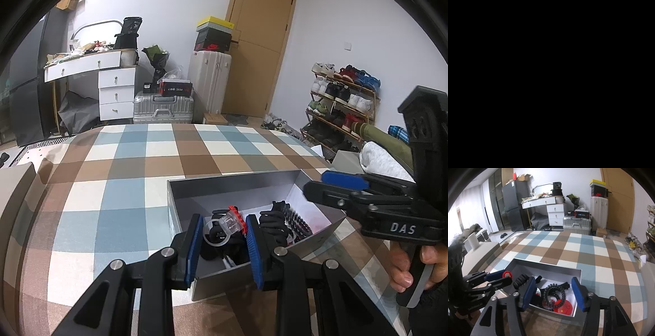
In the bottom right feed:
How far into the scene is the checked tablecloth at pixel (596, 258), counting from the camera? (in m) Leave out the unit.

0.265

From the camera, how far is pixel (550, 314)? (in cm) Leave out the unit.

11.7

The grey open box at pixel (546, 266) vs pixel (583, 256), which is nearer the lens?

grey open box at pixel (546, 266)

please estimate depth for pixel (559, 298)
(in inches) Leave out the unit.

6.7

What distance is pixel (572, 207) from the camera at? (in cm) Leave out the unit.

153.6

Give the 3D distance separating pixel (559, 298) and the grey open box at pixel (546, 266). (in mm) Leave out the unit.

84

